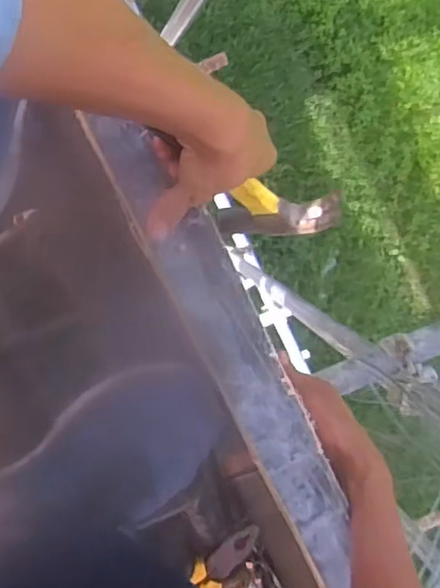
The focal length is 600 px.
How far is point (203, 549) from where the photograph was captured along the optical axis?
0.608m

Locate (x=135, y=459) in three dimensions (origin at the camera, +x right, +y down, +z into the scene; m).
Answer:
(-0.077, 0.143, 0.544)

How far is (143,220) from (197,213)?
0.138 feet

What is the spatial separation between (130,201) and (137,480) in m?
0.246

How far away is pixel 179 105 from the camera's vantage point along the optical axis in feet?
0.946

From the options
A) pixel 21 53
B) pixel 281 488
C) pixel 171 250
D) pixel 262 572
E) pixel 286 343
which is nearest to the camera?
pixel 21 53

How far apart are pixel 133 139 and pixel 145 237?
74mm

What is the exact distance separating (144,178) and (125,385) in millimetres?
204

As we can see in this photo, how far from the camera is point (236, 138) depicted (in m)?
0.349

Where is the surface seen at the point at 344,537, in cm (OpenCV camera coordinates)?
(9.8, 19.7, 54.3)

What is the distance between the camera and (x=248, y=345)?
484 millimetres

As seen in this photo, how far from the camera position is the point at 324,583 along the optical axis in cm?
54.5

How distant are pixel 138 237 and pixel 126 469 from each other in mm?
214

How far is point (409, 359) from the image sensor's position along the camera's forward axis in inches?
40.23

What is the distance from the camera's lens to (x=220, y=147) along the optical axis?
34.4 centimetres

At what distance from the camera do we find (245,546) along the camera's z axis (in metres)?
0.617

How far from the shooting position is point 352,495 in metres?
0.546

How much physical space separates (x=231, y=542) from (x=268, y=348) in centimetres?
23.3

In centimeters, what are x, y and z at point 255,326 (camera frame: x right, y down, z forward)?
(2.5, 2.3, 48.1)

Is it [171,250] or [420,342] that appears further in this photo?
[420,342]

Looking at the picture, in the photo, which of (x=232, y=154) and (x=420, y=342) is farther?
(x=420, y=342)

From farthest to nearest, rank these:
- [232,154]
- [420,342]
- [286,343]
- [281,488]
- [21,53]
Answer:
[286,343], [420,342], [281,488], [232,154], [21,53]

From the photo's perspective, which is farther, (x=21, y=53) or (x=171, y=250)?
(x=171, y=250)
